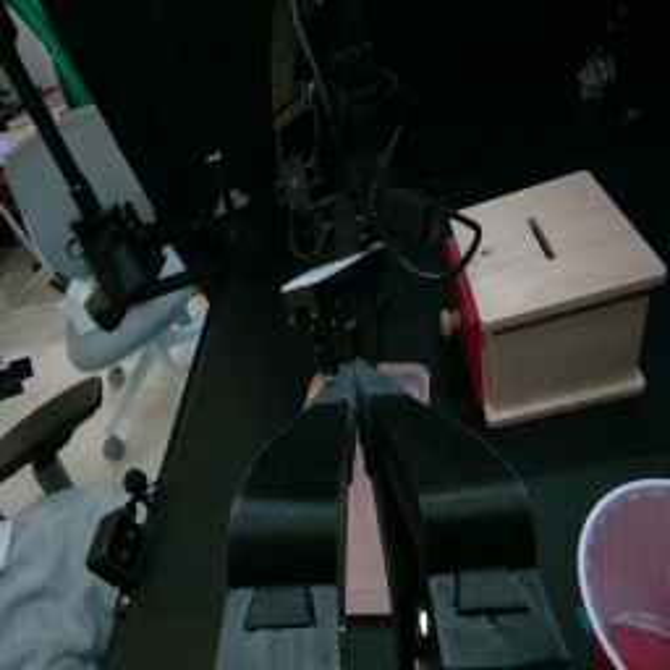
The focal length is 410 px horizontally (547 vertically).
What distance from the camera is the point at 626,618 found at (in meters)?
0.285
